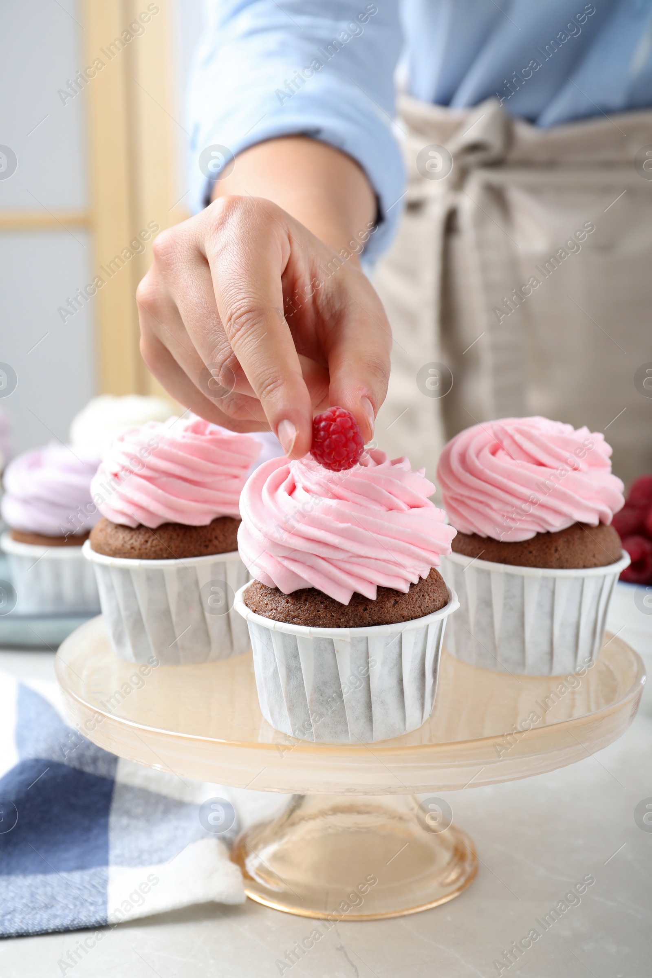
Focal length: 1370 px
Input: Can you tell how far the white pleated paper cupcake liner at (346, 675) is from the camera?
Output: Looks like 17.7 in.
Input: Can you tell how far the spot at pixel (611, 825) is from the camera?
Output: Looks like 19.0 in.
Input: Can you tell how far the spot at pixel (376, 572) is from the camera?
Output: Looks like 17.4 in.
